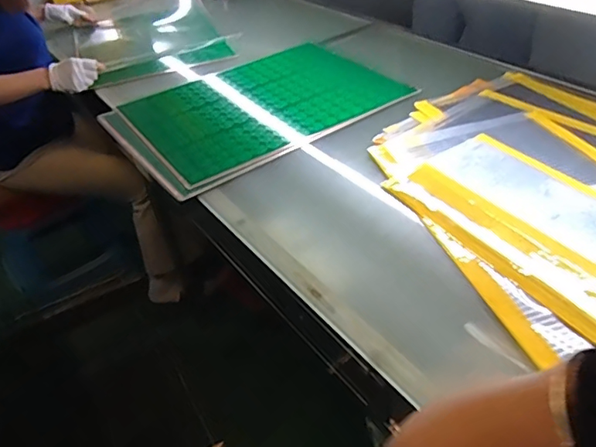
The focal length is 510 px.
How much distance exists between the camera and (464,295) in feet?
2.153

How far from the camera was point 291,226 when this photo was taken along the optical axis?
0.799m

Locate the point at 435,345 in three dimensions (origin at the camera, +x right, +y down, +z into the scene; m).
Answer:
(0.166, 0.147, 0.619)

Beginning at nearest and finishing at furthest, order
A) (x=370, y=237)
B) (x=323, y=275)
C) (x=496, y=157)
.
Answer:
(x=323, y=275) < (x=370, y=237) < (x=496, y=157)

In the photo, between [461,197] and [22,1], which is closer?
[461,197]

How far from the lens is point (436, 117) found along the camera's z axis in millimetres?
993

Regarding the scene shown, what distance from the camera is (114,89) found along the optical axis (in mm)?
1309

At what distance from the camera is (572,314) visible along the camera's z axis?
0.619 m

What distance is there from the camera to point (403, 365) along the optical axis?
1.929 ft

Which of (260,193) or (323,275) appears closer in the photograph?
(323,275)

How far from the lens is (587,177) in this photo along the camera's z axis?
2.717 feet

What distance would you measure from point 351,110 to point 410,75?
386mm

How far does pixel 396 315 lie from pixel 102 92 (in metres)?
0.942

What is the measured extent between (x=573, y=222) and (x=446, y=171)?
21.3 cm

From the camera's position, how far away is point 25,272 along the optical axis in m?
1.476

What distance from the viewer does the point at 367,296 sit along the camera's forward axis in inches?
26.58

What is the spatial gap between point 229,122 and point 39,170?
2.173ft

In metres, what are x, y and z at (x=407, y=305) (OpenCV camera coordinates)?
(0.143, 0.107, 0.664)

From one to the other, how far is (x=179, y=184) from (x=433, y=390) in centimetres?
53.7

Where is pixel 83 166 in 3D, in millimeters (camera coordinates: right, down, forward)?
(-587, -156, 1382)

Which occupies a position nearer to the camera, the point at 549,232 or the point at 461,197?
the point at 549,232

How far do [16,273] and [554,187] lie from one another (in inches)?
55.88

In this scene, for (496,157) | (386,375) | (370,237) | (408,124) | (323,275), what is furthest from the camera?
(408,124)
